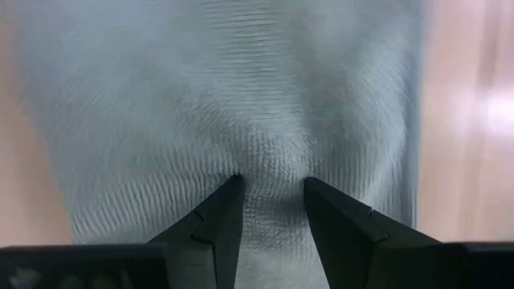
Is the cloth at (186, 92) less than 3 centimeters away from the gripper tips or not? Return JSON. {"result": false}
